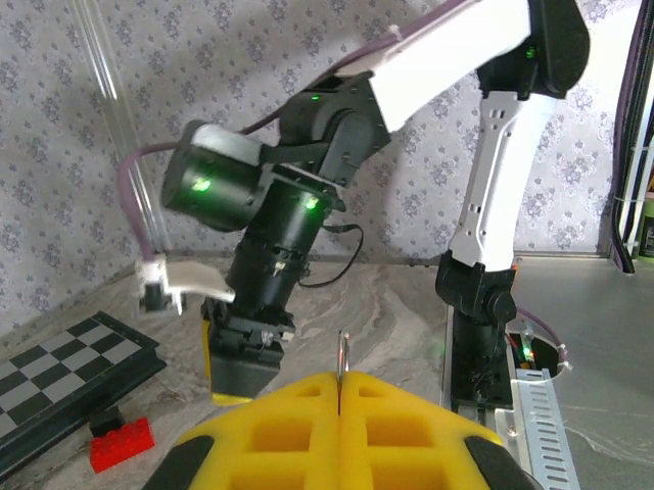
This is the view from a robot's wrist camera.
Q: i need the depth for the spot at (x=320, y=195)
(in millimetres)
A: 309 millimeters
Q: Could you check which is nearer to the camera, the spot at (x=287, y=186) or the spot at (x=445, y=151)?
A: the spot at (x=287, y=186)
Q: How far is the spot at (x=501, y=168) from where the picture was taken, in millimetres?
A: 418 millimeters
